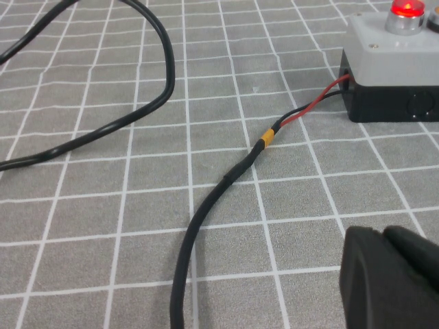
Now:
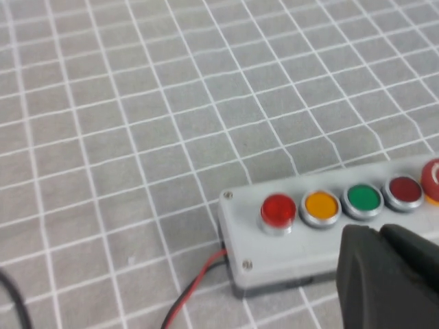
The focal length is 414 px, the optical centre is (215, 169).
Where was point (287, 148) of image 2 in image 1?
hidden
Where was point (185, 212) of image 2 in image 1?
[308, 70]
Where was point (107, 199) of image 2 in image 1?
[239, 57]
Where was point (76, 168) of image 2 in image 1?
[217, 40]
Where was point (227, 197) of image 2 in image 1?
[357, 15]
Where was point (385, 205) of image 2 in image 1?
out of view
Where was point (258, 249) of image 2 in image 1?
[385, 39]
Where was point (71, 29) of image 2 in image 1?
out of view
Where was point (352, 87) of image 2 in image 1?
out of view
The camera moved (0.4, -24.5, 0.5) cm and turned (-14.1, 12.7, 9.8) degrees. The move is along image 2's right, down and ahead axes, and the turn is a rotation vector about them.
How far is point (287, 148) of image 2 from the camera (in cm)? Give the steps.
In image 1: hidden, so can't triangulate
Depth by eye: about 42.4 cm
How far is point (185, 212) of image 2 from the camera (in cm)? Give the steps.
In image 1: (308, 70)
Lens distortion: small
Corrected for the turn = (308, 70) rotated by (14.1, -12.7, -9.8) degrees = (190, -51)
Shift in y = -51 - 212 = -263 px
Pixels from centre = -51 - 169 = -220 px
Depth = (focal length * move down - pixels from centre * move ahead) / shift = (414 * (-24.5) - (-220) * 0.5) / (-263) = (-10143 - (-110)) / (-263) = -10033 / (-263) = 38.1 cm
